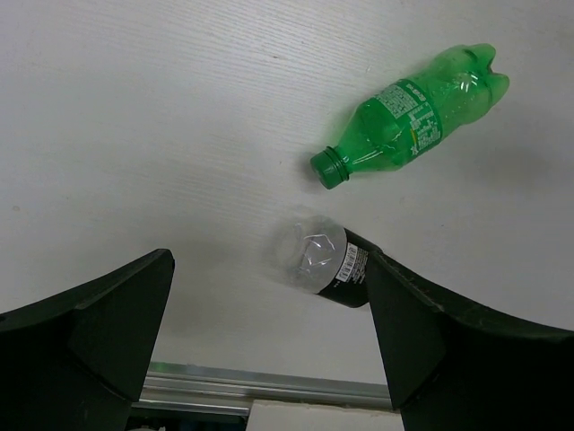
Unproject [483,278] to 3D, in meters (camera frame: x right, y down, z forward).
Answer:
(0.215, 0.063, 0.369)

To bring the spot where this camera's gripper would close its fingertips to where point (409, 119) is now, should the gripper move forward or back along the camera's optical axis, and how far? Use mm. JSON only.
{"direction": "forward", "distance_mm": 104}

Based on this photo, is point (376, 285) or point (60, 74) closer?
point (376, 285)

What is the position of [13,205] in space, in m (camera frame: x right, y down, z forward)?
(-0.216, -0.011, 0.283)

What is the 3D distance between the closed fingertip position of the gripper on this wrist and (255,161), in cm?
16.8

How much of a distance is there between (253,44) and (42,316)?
260 millimetres

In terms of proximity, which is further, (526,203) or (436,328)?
(526,203)

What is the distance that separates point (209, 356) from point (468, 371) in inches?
12.37

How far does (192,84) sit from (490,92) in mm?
232

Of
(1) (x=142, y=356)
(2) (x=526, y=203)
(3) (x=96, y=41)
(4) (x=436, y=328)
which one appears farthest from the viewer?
(2) (x=526, y=203)

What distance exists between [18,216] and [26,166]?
4.3 cm

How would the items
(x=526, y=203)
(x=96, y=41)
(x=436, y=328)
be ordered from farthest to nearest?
(x=526, y=203) → (x=96, y=41) → (x=436, y=328)

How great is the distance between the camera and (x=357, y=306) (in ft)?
0.962

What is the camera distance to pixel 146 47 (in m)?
0.269

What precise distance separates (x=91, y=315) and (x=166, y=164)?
0.220 metres

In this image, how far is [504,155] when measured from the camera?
0.338 metres

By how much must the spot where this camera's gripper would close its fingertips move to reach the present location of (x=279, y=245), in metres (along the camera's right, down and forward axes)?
(0.005, 0.008, 0.176)

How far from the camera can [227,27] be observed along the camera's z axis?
274 millimetres

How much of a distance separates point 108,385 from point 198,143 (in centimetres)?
22.4

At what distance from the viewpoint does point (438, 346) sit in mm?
80

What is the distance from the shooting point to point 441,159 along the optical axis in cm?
32.9

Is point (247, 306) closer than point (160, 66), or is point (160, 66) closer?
point (160, 66)

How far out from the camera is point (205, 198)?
305mm

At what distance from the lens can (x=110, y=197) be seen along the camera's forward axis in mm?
292

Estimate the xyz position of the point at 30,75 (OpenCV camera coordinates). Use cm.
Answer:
(-18.8, -10.8, 26.2)

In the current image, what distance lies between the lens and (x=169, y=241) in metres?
0.309

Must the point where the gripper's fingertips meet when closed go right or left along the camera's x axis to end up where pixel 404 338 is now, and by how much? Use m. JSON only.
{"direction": "right", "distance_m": 0.042}
